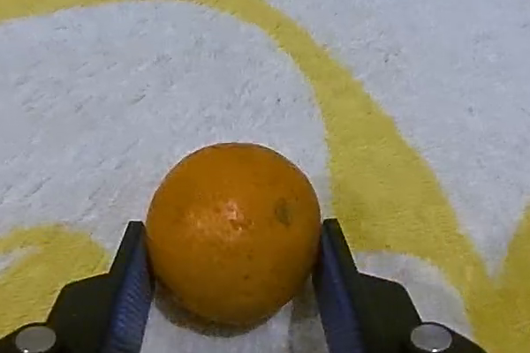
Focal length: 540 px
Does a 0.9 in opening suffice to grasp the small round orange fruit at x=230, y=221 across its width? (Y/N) N.
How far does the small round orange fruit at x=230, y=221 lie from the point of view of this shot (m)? 0.104 m.
